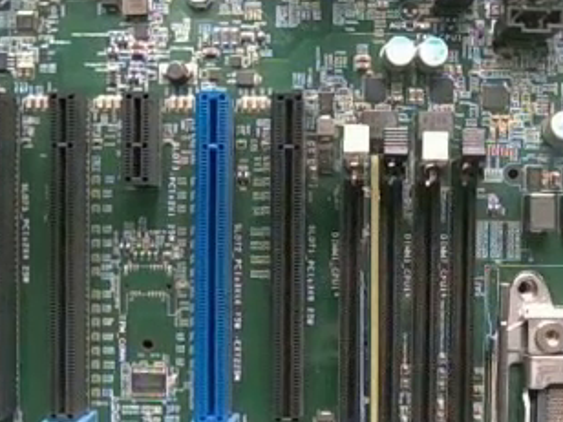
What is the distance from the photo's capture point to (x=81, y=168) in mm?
200

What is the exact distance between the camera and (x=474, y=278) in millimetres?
200

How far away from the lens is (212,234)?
198 millimetres

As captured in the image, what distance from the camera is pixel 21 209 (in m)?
0.21

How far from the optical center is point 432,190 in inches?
7.75

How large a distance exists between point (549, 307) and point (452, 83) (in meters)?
0.07

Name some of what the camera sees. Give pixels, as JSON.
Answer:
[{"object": "ram", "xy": [375, 340]}]

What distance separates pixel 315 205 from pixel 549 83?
74mm

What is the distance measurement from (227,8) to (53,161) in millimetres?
64

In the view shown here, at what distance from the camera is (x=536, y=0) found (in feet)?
0.65

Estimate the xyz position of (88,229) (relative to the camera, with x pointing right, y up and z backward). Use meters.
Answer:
(-0.054, -0.005, -0.207)

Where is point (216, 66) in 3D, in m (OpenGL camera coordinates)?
(-0.018, 0.041, -0.206)

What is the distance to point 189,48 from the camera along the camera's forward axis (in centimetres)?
20.6

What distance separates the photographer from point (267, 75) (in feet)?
0.67

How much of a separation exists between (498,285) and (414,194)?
35 millimetres

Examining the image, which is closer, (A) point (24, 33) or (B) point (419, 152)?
(B) point (419, 152)
